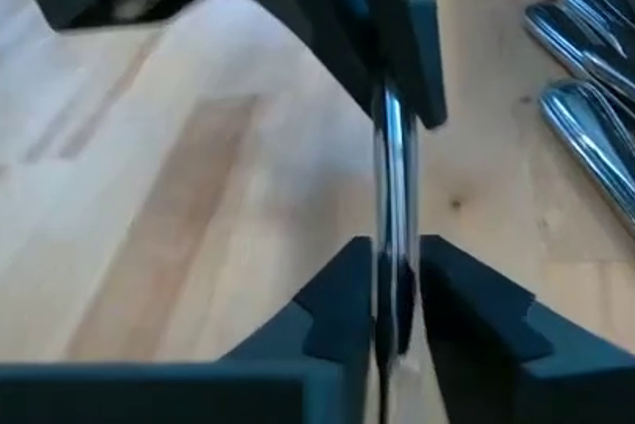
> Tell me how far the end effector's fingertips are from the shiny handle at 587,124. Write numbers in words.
Nine centimetres
